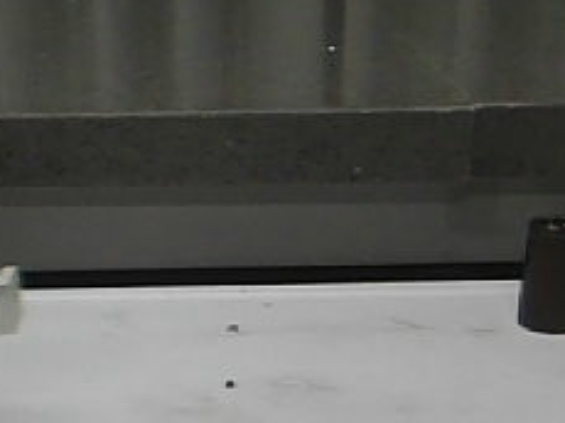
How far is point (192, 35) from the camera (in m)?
1.227
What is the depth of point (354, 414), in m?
0.518
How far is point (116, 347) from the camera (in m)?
0.593
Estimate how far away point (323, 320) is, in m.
0.617
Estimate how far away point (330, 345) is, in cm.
58.7
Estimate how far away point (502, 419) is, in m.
0.511
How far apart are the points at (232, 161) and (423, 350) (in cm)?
14.1
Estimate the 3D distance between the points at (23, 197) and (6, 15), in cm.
64.4
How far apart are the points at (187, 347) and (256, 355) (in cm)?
3.6
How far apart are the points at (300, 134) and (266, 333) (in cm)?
10.5
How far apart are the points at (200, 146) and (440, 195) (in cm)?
13.4
